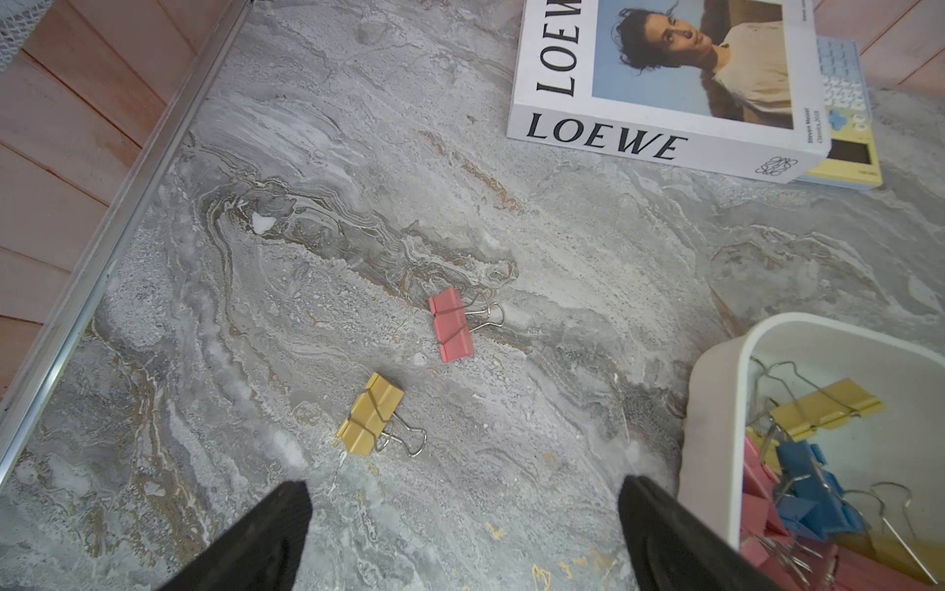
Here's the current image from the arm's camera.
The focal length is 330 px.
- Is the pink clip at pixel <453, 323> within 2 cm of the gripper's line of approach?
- no
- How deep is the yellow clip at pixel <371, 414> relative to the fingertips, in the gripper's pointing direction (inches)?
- I'd say 4.4 in.
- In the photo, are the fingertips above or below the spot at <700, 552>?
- In the photo, the fingertips are above the spot at <700, 552>.
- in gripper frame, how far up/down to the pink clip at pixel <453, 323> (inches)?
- The gripper's vertical error to the pink clip at pixel <453, 323>, expressed in its own frame, is 1.6 in down.
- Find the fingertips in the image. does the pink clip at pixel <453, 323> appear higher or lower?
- The pink clip at pixel <453, 323> is higher in the image.
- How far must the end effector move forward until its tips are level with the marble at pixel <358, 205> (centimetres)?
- 23.7 cm or so.
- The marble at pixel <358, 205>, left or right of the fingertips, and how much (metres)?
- For the marble at pixel <358, 205>: 0.094 m left.
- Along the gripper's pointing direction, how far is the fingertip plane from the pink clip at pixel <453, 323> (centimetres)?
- The pink clip at pixel <453, 323>: 15.8 cm.
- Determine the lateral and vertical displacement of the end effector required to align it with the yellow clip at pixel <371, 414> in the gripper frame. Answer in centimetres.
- In the gripper frame, pointing the fingers straight at the yellow clip at pixel <371, 414> calls for a shift of 6.5 cm left and 8.3 cm down.
